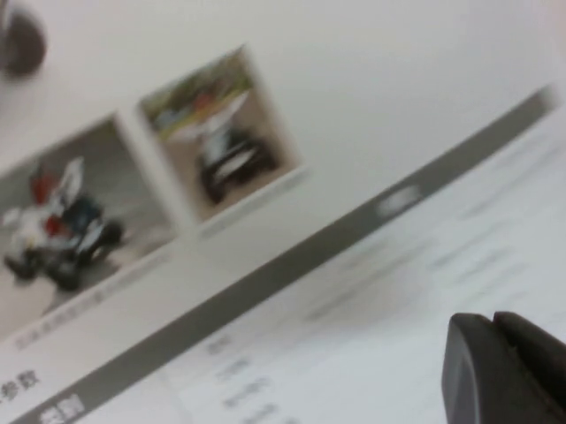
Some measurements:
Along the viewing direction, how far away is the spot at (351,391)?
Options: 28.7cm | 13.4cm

13.4cm

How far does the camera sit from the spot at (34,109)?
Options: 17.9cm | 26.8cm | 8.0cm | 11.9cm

11.9cm

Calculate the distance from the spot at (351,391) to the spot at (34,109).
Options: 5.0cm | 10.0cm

10.0cm

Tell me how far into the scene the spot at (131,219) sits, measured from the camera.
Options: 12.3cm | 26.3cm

12.3cm

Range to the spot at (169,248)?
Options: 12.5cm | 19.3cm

12.5cm

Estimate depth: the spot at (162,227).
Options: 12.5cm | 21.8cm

12.5cm

